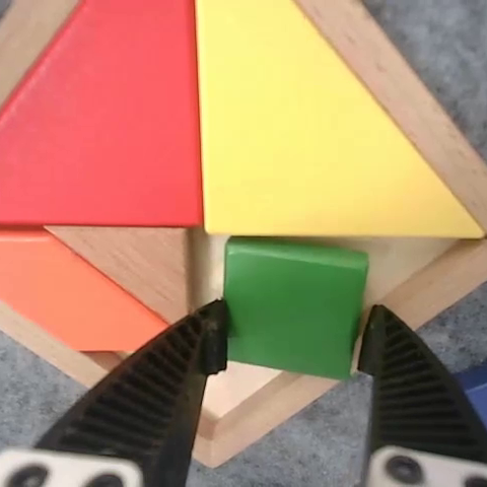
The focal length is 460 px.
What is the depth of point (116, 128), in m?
0.11
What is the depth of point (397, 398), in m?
0.09
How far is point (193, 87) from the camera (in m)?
0.10
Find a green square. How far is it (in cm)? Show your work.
Location: (292, 288)
Edges: (223, 298), (361, 316)
Size in pixels = √((361 − 223)² + (316 − 298)²) = 139 px
Actual size ≈ 3.6 cm
Distance = focal length × actual size / size in pixels = 460 × 3.6 / 139 = 11.9 cm
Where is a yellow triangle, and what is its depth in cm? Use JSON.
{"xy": [307, 133], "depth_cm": 10.8}
